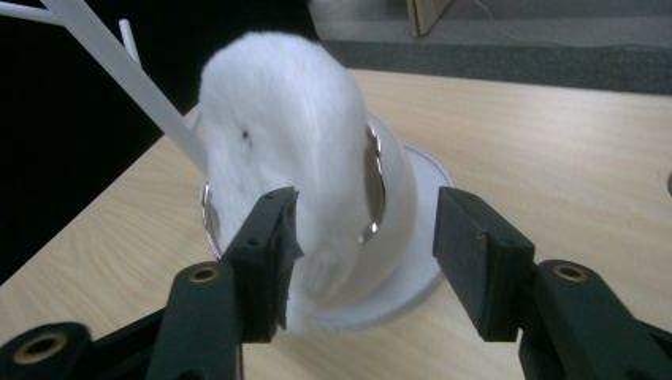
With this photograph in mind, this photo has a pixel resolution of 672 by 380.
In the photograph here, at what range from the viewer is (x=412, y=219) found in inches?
7.75

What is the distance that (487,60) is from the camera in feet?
4.51

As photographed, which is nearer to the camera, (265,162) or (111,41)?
(265,162)

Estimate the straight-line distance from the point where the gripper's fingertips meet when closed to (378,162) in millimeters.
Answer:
69

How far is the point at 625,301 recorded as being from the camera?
0.631 feet

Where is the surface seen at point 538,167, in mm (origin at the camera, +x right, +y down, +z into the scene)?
(157, -18, 265)

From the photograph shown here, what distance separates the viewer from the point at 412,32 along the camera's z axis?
5.397 feet

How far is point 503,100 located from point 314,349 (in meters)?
0.27

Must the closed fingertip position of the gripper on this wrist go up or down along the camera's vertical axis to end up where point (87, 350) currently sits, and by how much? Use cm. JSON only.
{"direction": "down", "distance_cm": 1.9}

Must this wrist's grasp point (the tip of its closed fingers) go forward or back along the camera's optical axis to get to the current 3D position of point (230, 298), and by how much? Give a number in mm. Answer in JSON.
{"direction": "back", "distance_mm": 52}

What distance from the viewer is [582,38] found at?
127.7 cm

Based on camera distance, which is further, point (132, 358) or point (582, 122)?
point (582, 122)

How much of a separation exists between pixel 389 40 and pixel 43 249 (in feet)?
5.45

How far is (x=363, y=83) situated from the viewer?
41.0 centimetres

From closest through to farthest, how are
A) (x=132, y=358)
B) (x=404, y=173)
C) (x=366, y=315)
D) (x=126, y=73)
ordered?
(x=132, y=358) → (x=404, y=173) → (x=366, y=315) → (x=126, y=73)

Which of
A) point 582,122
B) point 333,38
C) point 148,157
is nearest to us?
point 582,122

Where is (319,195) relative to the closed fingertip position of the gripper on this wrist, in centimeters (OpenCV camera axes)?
(-1.5, -0.4, 2.6)

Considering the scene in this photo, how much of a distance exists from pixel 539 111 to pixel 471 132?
2.35 inches

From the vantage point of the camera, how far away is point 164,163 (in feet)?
1.44

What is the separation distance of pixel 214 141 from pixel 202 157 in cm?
12.1

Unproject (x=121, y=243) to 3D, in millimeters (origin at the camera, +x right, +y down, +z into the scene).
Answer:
(-230, 57, 368)

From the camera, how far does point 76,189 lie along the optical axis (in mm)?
525

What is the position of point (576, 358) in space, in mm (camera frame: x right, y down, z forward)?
(36, 25, 51)

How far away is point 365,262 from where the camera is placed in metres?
0.18

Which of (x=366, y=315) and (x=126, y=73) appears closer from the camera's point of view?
(x=366, y=315)

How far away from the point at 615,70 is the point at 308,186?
142.5 centimetres

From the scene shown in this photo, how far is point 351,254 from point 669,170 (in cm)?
23.4
